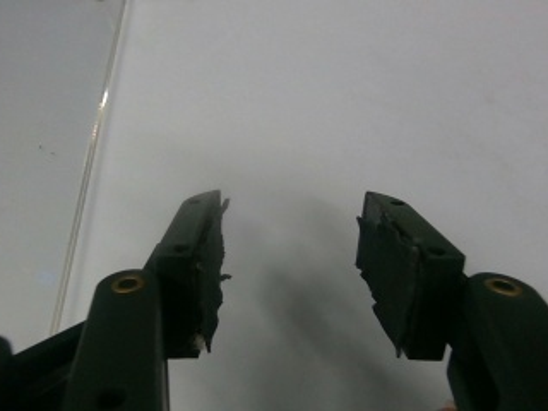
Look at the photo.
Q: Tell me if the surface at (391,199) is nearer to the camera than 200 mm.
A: Yes
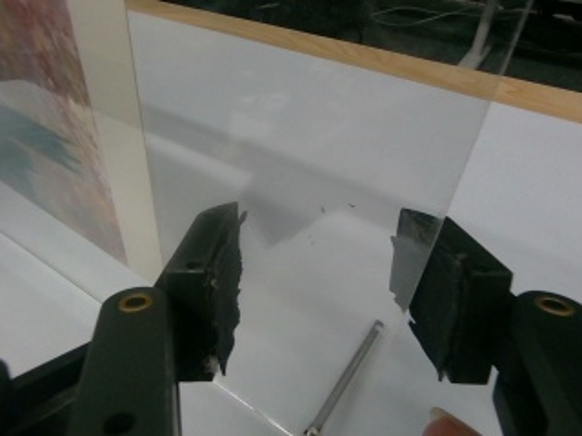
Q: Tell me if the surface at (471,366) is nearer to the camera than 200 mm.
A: Yes
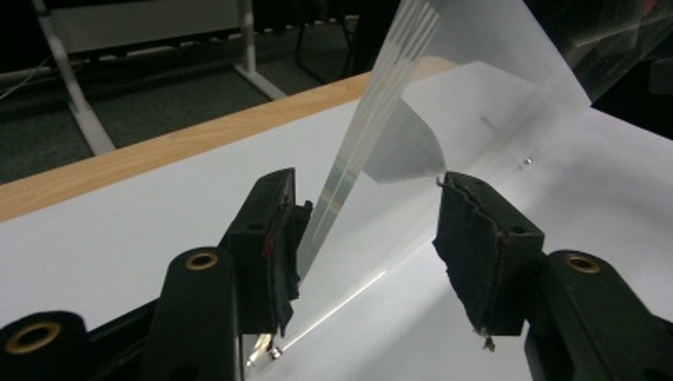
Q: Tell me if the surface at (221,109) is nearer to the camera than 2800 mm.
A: Yes
